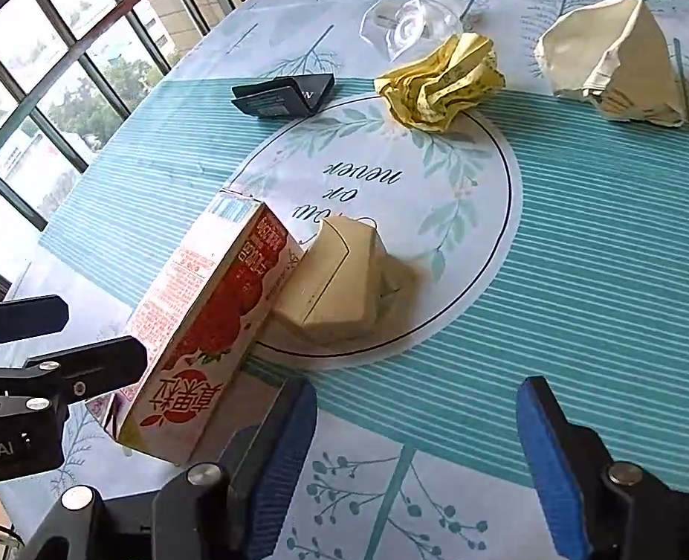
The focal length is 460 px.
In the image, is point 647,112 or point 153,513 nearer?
point 153,513

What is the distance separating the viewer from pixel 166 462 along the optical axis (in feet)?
0.75

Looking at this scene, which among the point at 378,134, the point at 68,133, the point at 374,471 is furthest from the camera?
the point at 68,133

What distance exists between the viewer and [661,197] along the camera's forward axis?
19.8 cm

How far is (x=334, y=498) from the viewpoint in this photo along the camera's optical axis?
0.621ft

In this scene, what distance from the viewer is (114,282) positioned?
1.049ft

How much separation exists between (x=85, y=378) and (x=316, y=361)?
0.12 m

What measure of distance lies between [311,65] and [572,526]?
0.39 metres

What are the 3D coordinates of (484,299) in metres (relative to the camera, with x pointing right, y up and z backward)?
(0.067, -0.009, -0.211)

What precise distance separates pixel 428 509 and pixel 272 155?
0.831 feet

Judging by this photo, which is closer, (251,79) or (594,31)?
(594,31)

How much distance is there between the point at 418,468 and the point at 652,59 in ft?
0.85

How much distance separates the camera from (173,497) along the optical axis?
0.07 m

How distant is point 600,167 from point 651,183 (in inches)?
1.22

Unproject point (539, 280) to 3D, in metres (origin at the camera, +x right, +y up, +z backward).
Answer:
(0.092, -0.001, -0.204)

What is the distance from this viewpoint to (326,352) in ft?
0.74

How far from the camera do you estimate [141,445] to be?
0.640 feet

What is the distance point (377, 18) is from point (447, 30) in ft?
0.18

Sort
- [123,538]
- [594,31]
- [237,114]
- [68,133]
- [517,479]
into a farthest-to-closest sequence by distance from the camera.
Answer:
1. [68,133]
2. [237,114]
3. [594,31]
4. [517,479]
5. [123,538]

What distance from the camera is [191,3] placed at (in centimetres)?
72.6

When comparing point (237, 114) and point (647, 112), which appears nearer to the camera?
point (647, 112)

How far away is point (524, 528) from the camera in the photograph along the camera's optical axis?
0.15 metres

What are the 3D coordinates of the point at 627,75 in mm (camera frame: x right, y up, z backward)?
(156, 116, -202)
